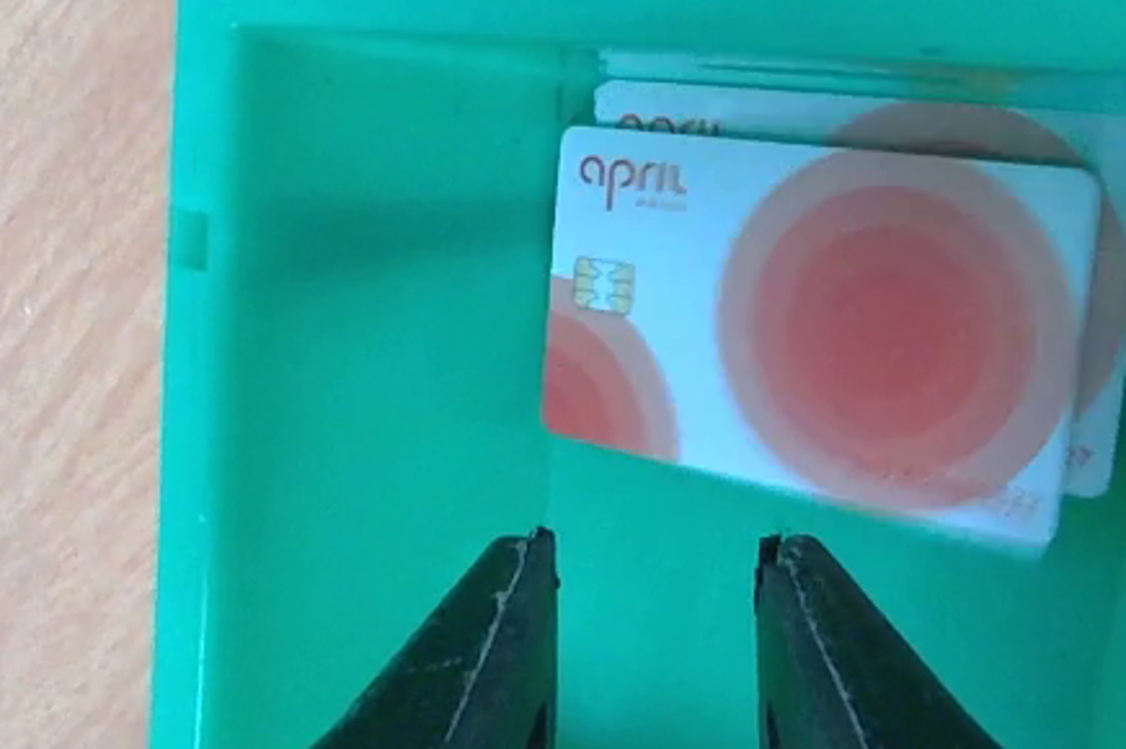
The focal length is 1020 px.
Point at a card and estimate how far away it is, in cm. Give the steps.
Pixel: (814, 321)
Endpoints: (551, 310), (1078, 360)
Apparent size = sqrt((1078 - 551)^2 + (360 - 310)^2) = 529 px
Actual size: about 8.2 cm
Distance from the camera = focal length * actual size / apparent size = 1020 * 8.2 / 529 = 15.8 cm
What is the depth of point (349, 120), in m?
0.132
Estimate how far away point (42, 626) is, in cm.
25.7
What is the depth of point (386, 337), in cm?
14.1
